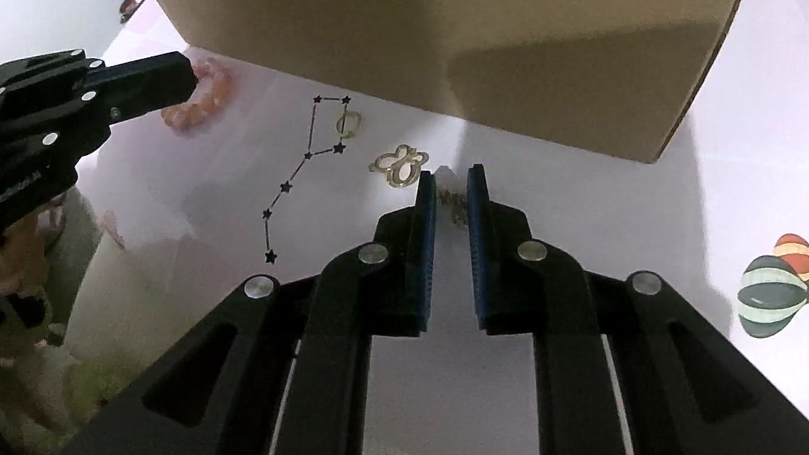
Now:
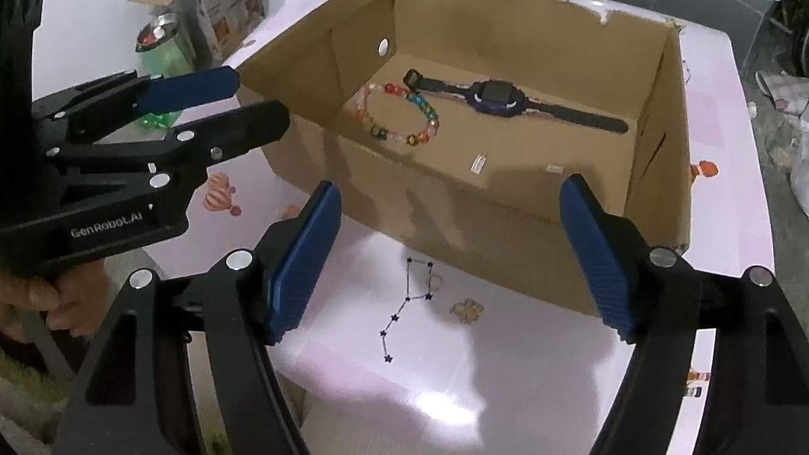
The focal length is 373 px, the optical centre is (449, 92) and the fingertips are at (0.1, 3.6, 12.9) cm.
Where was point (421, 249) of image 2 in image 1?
[337, 81]
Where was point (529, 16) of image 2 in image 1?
out of view
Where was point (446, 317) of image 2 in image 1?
[363, 177]
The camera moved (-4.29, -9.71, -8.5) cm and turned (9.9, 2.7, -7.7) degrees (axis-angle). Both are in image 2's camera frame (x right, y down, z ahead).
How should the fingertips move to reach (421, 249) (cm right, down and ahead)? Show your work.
In image 1: (337, 81)
Lens distortion: too large to triangulate
Depth: about 24.3 cm
Right of the camera: about -1.9 cm
Down from the camera: about 10.9 cm
Offset = (right, down, depth) - fingertips = (-1.9, 10.9, 24.3) - (0.1, 3.6, 12.9) = (-2.0, 7.3, 11.4) cm
If I closed now, would that point be between the fingertips? no
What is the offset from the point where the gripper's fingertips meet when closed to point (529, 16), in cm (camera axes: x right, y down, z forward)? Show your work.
In image 1: out of view, so can't triangulate
Depth: about 33.2 cm
Right of the camera: about 7.4 cm
Down from the camera: about -7.0 cm
Offset = (right, down, depth) - fingertips = (7.4, -7.0, 33.2) - (0.1, 3.6, 12.9) = (7.3, -10.6, 20.3) cm
If I closed now, would that point be between the fingertips? no
